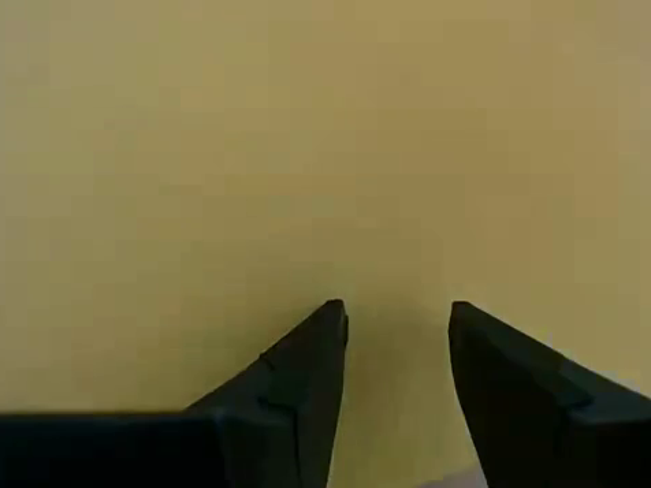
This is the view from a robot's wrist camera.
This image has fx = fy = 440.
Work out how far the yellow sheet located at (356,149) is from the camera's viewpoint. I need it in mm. 112 millimetres
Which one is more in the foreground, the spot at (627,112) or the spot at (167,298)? the spot at (167,298)
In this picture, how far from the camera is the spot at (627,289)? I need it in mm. 116 millimetres
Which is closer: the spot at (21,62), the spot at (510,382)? the spot at (510,382)
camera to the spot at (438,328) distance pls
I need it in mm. 108 millimetres
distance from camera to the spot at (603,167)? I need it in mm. 121 millimetres
